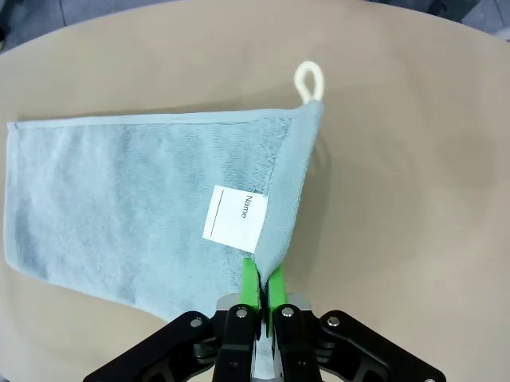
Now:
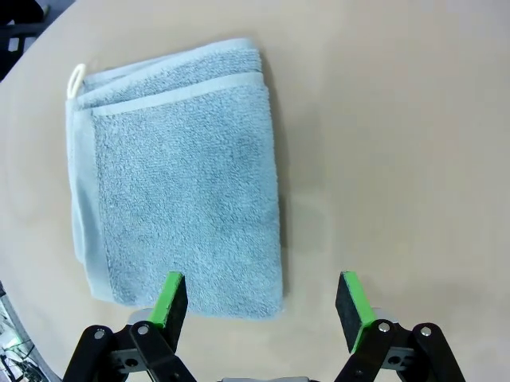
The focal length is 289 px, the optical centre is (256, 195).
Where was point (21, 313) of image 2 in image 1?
out of view
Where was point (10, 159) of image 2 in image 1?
out of view
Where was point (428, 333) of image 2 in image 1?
on the gripper
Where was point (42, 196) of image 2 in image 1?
out of view
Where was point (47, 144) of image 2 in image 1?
out of view
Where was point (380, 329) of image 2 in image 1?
on the gripper
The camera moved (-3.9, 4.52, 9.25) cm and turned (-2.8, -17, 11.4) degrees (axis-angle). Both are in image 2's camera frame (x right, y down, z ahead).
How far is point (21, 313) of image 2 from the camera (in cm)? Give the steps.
Same point in image 1: out of view, so can't triangulate
Estimated depth ≈ 45.4 cm
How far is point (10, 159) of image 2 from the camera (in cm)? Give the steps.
Same point in image 1: out of view, so can't triangulate
Estimated depth ≈ 28.9 cm
